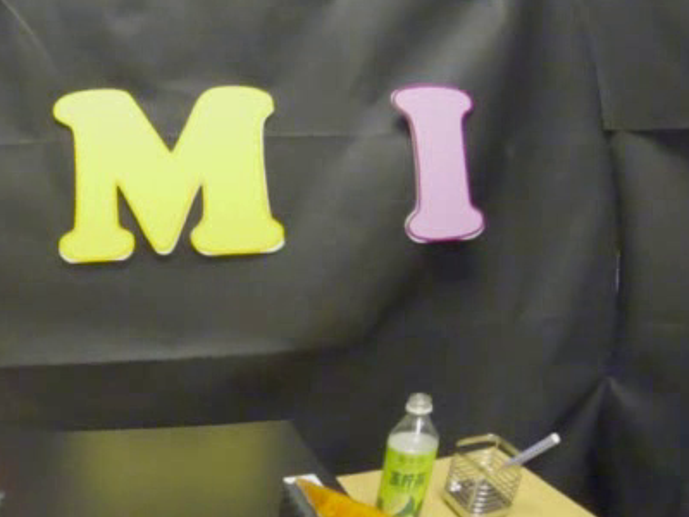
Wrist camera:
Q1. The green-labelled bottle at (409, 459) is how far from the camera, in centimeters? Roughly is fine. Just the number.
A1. 59

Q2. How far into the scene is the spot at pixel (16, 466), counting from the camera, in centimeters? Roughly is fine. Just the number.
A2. 39

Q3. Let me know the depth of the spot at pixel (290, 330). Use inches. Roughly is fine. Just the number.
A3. 34

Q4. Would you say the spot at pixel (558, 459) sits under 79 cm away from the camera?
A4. nope

